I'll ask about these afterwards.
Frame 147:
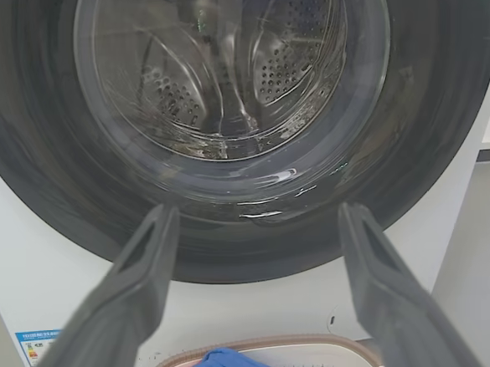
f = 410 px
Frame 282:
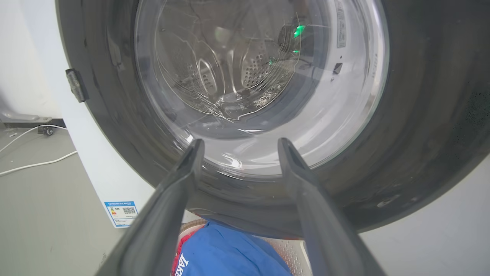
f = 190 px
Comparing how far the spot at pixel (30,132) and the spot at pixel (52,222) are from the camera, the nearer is the spot at pixel (52,222).
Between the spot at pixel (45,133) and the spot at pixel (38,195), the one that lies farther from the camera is the spot at pixel (45,133).
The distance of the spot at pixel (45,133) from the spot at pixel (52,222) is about 55.9 cm.
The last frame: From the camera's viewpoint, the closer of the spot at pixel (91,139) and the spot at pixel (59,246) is the spot at pixel (91,139).
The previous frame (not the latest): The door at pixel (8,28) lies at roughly 34.8 cm from the camera.
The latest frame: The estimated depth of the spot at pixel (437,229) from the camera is 62.8 cm.
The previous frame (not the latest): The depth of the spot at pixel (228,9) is 41.9 cm.
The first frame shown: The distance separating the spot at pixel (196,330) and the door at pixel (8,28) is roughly 43.6 cm.
